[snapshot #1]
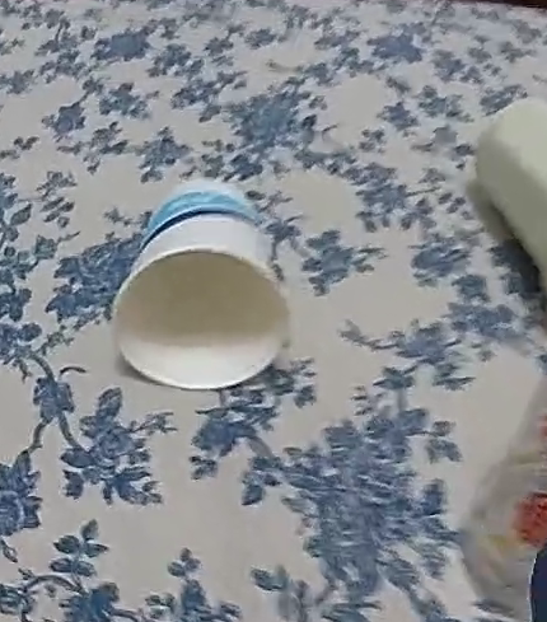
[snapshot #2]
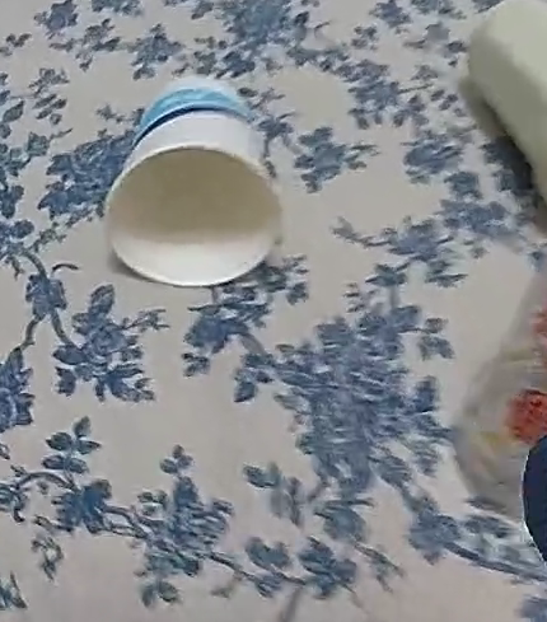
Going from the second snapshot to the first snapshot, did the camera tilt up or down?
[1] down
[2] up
[2] up
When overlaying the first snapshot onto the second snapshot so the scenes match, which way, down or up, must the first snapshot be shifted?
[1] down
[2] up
[2] up
